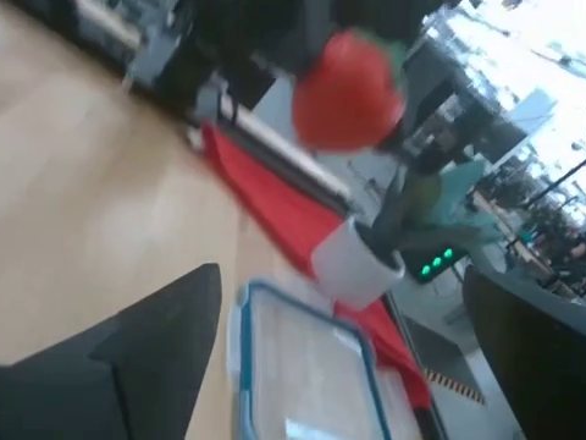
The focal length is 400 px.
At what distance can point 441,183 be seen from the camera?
41.7 cm

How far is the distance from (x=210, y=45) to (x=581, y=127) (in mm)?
4215

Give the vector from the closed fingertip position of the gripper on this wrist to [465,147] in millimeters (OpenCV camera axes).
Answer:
(96, -64, 137)

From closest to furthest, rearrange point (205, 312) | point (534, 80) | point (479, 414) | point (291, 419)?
point (205, 312)
point (291, 419)
point (479, 414)
point (534, 80)

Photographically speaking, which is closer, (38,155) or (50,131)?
(38,155)

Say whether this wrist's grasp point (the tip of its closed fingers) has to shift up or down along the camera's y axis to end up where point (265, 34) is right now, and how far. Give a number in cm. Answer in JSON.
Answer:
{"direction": "up", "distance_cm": 10.9}

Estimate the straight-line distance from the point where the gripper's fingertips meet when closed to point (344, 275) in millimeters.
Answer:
367

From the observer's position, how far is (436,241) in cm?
44.4

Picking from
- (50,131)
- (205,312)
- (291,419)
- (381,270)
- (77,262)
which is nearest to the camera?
(205,312)

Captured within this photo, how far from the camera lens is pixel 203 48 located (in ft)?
1.607

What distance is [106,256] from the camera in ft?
0.971

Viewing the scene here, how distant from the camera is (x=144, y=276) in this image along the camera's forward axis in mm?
308

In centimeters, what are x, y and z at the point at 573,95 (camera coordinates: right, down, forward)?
(265.8, -117.6, 370.0)

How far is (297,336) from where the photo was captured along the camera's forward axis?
15.00 inches

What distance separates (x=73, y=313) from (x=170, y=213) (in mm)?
149

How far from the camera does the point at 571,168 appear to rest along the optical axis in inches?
138.89

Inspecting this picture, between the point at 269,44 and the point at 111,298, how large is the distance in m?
0.197

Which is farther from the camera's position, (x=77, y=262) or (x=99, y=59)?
(x=99, y=59)

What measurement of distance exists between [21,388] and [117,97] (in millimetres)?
479

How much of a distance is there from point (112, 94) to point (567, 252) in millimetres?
3612

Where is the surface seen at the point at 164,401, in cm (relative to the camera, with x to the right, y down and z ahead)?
(-2.3, 3.2, 7.1)

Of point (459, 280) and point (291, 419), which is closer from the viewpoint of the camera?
point (459, 280)

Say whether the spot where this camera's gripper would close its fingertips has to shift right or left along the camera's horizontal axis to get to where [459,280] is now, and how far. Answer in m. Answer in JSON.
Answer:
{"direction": "right", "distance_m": 0.029}

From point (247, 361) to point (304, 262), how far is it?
0.187 metres

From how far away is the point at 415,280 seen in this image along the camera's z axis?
342.4cm

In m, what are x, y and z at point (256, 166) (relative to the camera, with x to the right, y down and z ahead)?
(-0.051, -0.075, 0.563)

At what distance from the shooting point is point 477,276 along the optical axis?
0.315 ft
